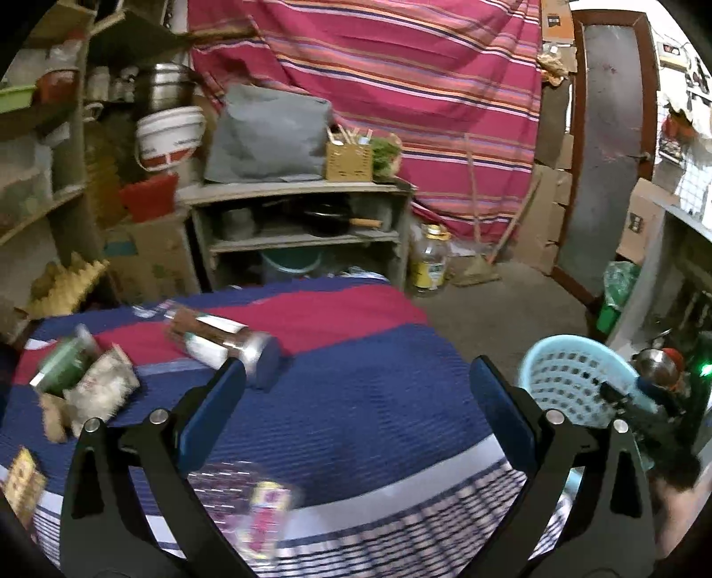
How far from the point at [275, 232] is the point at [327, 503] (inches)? 38.0 in.
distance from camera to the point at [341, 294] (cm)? 39.3 cm.
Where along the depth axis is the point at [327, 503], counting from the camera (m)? 0.166 m.
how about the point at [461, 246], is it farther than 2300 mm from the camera No.
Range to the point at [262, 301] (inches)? 14.6 in.
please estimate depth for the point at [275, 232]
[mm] 1012 mm.
